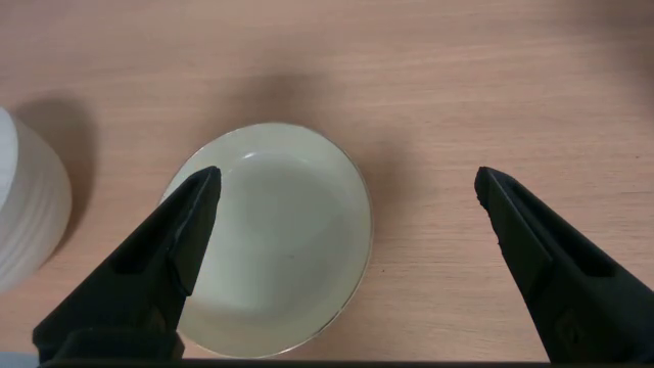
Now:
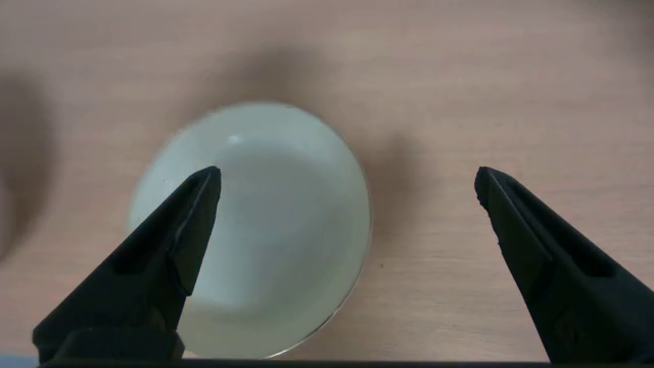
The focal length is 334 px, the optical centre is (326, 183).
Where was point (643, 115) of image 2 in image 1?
[626, 127]
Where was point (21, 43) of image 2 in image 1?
[55, 72]
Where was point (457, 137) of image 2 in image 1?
[452, 150]
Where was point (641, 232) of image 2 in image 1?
[627, 236]
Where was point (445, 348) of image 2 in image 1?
[442, 346]
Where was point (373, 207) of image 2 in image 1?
[374, 215]
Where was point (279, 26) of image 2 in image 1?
[287, 51]
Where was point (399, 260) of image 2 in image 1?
[398, 264]
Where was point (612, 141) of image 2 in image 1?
[598, 152]
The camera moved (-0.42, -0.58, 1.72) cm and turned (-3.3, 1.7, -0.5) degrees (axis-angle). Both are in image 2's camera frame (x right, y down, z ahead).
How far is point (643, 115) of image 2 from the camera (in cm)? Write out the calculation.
In image 1: (626, 127)
Lens distortion: small
With the camera's turn undone = (626, 127) rotated by (3.3, -1.7, 0.5) degrees = (612, 111)
Parallax in x = 612 - 643 = -31 px
Pixels from centre = 612 - 326 = 286 px
Depth = (focal length * move right - pixels from centre * move ahead) / parallax = (334 * (-0.42) - 286 * 1.72) / (-31) = (-140.28 - 491.92) / (-31) = -632.2 / (-31) = 20.4 cm
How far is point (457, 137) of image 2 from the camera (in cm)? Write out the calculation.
In image 1: (452, 150)
Lens distortion: small
With the camera's turn undone = (452, 150) rotated by (3.3, -1.7, 0.5) degrees = (442, 132)
Parallax in x = 442 - 457 = -15 px
Pixels from centre = 442 - 326 = 116 px
Depth = (focal length * move right - pixels from centre * move ahead) / parallax = (334 * (-0.42) - 116 * 1.72) / (-15) = (-140.28 - 199.52) / (-15) = -339.8 / (-15) = 22.7 cm
